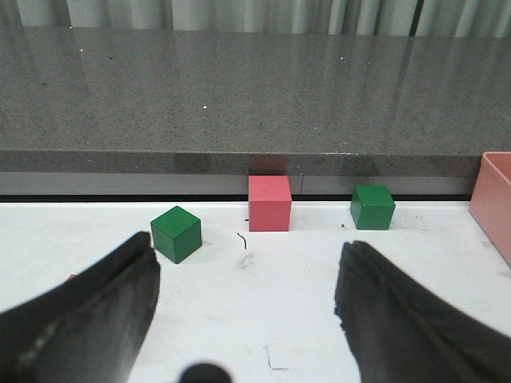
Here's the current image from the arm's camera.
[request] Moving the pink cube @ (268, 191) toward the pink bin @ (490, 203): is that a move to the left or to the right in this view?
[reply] right
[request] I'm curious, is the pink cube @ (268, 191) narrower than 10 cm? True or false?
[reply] True
